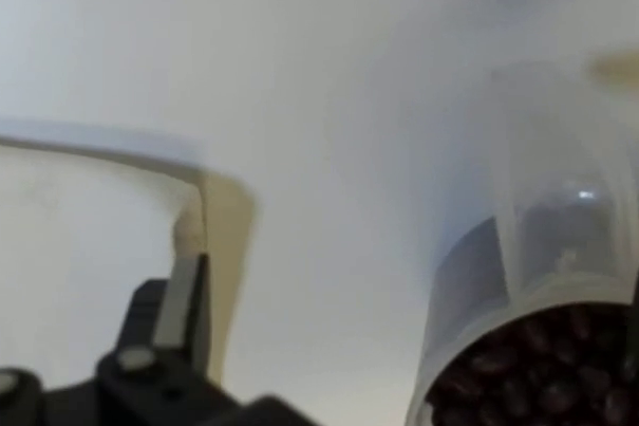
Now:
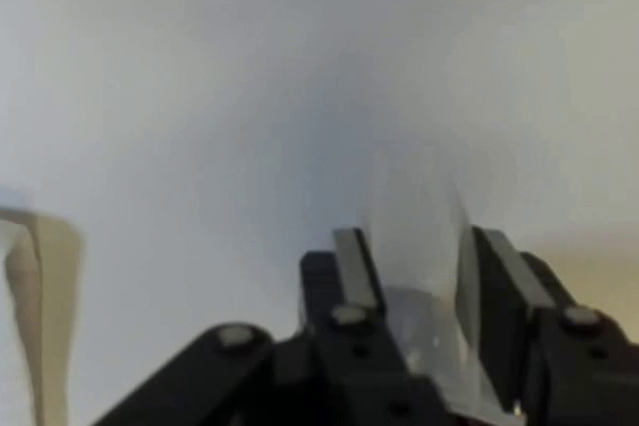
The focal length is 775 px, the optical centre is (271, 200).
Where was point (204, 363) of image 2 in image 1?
on the gripper
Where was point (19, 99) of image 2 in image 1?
[199, 36]
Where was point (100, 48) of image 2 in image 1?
out of view
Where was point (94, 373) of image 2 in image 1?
[257, 352]
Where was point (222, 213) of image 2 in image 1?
[427, 186]
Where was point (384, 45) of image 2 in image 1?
out of view
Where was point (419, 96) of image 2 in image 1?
out of view
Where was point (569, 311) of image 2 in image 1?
on the gripper
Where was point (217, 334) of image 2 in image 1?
on the gripper
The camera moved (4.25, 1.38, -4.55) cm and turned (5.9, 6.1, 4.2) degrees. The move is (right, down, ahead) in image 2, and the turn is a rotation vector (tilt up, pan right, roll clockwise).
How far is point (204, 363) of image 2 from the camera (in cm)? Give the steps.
Match in image 1: it moves with the camera, so can't triangulate
Depth: about 11.4 cm
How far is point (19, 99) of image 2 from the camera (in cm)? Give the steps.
Match in image 1: (199, 36)
Lens distortion: small
With the camera's turn undone = (199, 36) rotated by (-5.9, -6.1, -4.2) degrees = (107, 125)
Disparity in x = 107 - 19 = 88 px
Pixels from centre = 107 - 271 = -164 px
Depth = (focal length * move right - pixels from centre * move ahead) / disparity = (775 * 4.25 - (-164) * (-4.55)) / 88 = (3293.75 - 746.2) / 88 = 2547.55 / 88 = 28.9 cm
